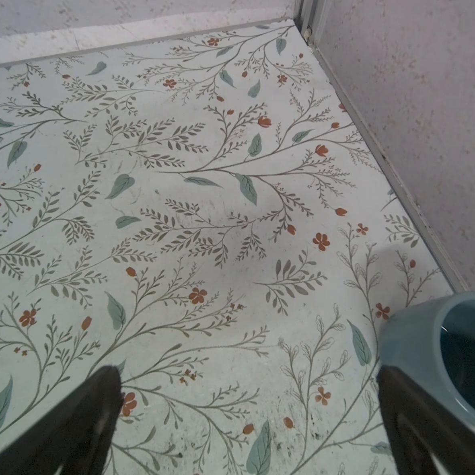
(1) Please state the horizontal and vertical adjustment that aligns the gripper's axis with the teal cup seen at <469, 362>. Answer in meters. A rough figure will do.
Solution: 0.18 metres to the right / 0.10 metres down
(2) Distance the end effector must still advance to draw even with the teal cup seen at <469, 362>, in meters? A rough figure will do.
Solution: 0.09 metres
